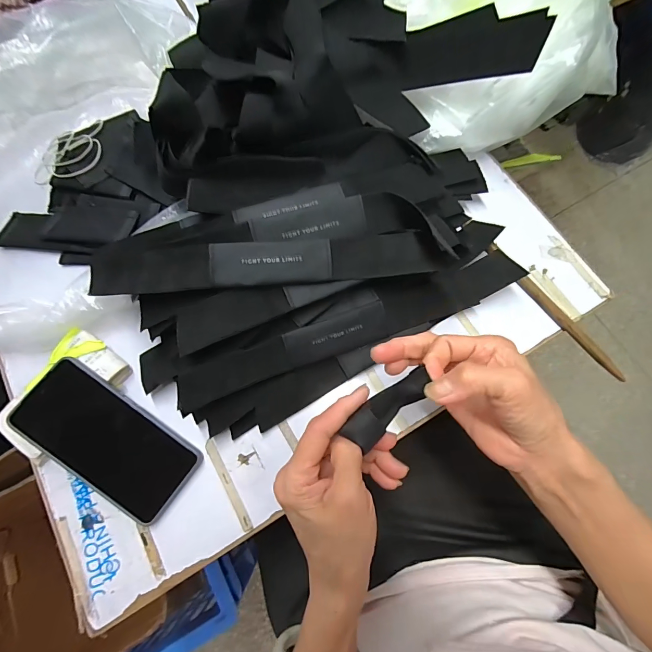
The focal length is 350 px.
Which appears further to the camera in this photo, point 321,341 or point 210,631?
point 210,631

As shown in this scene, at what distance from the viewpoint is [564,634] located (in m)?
0.26

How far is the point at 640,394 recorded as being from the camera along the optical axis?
3.467 feet

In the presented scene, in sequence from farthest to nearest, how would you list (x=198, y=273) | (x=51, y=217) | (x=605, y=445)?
(x=605, y=445)
(x=51, y=217)
(x=198, y=273)

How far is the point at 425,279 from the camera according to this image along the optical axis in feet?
1.23

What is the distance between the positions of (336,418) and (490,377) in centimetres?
10.1

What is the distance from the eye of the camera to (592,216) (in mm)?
1199

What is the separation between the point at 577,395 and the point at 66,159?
4.396ft

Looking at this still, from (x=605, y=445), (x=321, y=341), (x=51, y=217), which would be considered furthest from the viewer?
(x=605, y=445)

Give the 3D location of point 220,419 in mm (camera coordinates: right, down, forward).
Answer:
(-102, 90, 334)

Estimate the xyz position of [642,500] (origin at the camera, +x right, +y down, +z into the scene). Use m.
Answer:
(0.873, 0.482, 0.957)

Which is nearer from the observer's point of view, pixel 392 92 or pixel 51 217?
pixel 392 92

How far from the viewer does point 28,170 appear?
0.44 metres

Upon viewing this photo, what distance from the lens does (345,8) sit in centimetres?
33.8

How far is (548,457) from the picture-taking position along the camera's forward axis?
22.7 centimetres

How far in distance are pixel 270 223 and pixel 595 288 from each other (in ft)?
1.19

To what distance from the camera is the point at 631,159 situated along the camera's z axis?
4.083ft

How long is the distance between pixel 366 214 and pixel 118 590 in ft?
1.33

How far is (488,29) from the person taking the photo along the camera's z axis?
12.48 inches

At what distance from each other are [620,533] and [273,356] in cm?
28.6

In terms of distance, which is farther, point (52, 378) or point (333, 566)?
point (52, 378)

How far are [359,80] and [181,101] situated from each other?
17.8cm

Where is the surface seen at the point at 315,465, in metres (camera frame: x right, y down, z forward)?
(-0.007, 0.090, 0.224)
